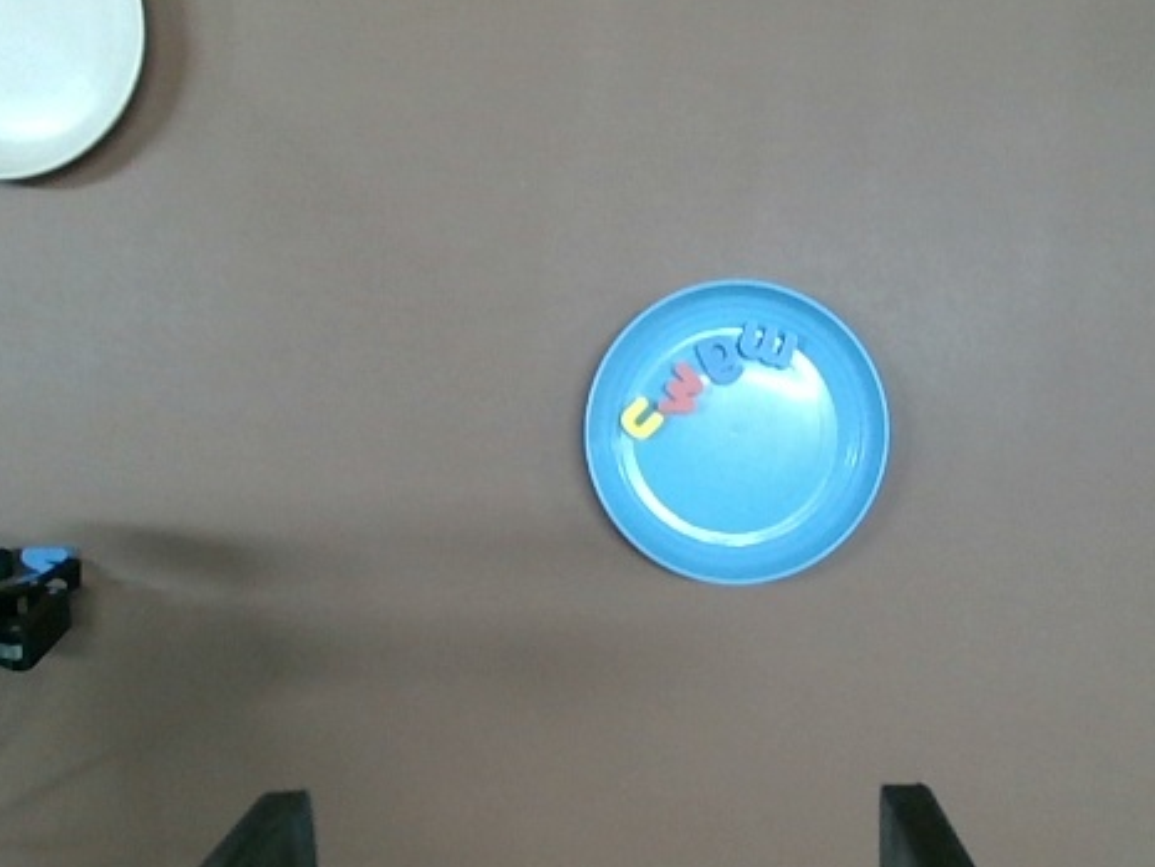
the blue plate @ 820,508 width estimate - 19.8 centimetres
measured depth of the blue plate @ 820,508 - 63.7 centimetres
